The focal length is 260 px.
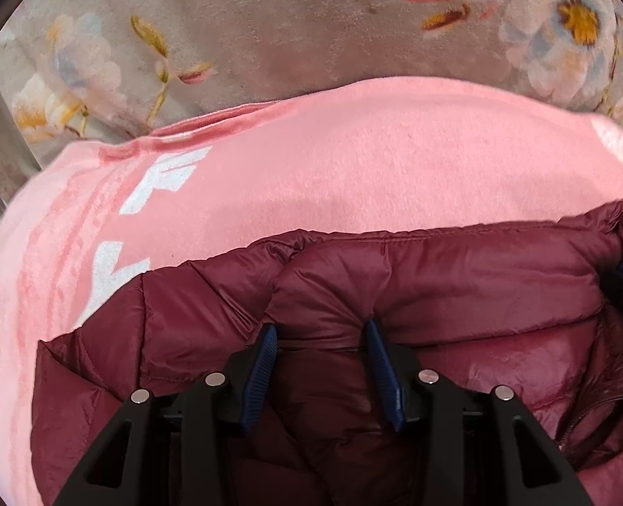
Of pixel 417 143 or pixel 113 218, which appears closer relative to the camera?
pixel 417 143

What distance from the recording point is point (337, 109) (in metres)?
0.21

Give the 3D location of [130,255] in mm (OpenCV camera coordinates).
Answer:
(-146, 1, 177)

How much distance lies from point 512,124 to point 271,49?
22.7 cm

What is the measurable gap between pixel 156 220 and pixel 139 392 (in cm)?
16.4

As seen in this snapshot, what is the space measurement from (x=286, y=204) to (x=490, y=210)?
0.12 m

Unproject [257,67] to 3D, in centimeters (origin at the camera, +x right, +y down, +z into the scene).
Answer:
(-5.6, -18.9, 21.7)

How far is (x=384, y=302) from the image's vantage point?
0.355 ft

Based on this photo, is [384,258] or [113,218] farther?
[113,218]

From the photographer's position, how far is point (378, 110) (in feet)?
0.61

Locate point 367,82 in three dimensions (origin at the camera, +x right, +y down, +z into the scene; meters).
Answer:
(0.055, -0.173, 0.224)

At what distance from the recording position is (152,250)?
0.17m

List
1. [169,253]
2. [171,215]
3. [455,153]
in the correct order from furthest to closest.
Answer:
1. [171,215]
2. [169,253]
3. [455,153]

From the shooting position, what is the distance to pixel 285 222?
0.507 feet

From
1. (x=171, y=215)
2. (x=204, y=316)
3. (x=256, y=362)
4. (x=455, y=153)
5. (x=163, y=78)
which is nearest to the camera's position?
(x=256, y=362)

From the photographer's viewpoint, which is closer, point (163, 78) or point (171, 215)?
point (171, 215)

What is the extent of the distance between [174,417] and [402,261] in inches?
4.16

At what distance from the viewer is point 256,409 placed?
0.242 feet

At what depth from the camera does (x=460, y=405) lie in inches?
2.23

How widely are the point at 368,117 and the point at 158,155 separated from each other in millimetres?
240

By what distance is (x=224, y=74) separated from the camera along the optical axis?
0.22 metres

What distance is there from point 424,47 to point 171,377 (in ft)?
1.05

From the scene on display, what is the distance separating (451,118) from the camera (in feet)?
0.54
